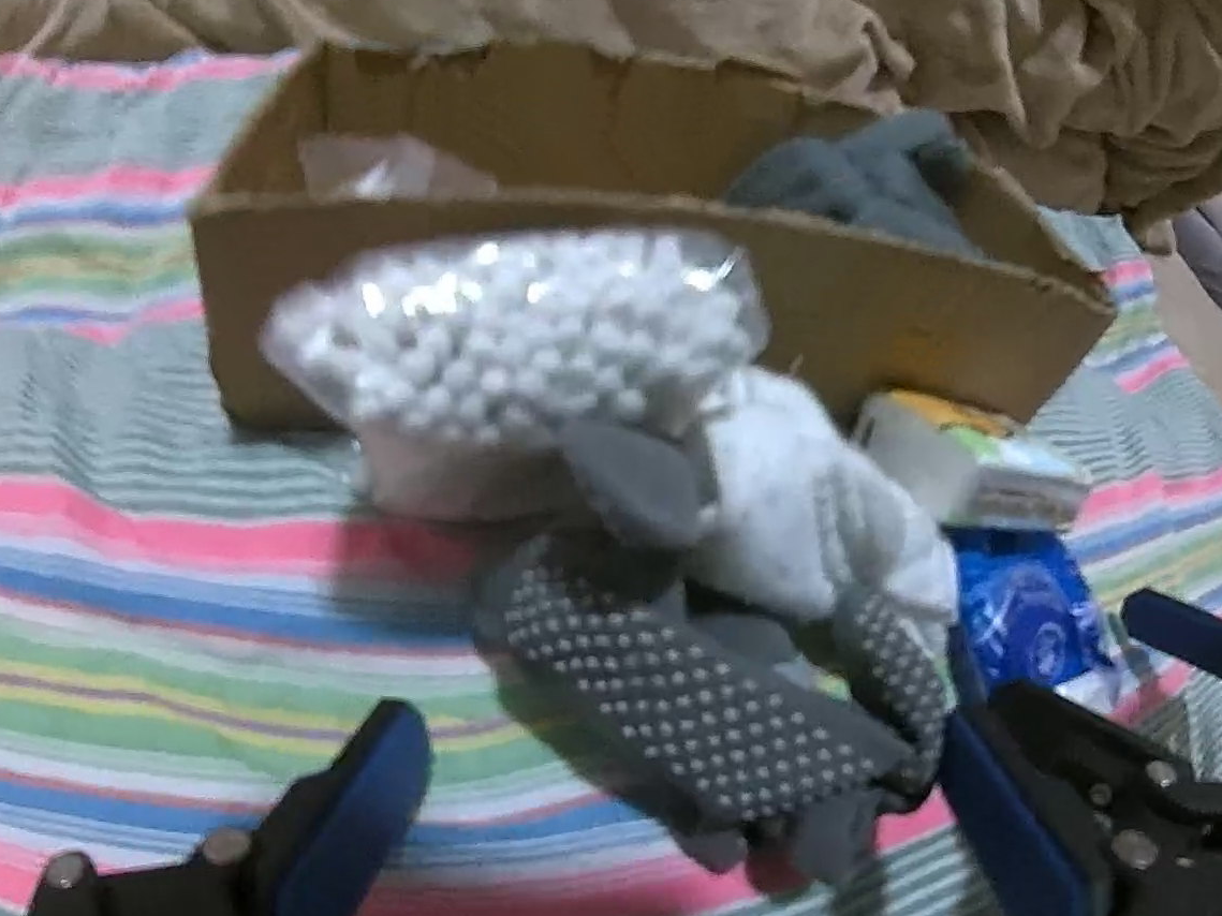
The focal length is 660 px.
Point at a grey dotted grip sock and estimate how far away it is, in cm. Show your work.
Location: (749, 745)
Endpoints: (509, 563), (820, 799)
Apparent size = √((820 - 509)² + (799 - 563)²) = 390 px
Actual size ≈ 6.2 cm
Depth = focal length × actual size / apparent size = 660 × 6.2 / 390 = 10.5 cm
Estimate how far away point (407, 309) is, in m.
0.08
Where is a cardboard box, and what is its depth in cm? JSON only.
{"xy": [583, 135], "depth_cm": 20.0}
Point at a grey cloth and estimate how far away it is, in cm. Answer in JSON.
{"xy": [893, 179], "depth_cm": 20.1}
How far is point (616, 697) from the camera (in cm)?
10.0
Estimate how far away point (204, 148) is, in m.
0.19
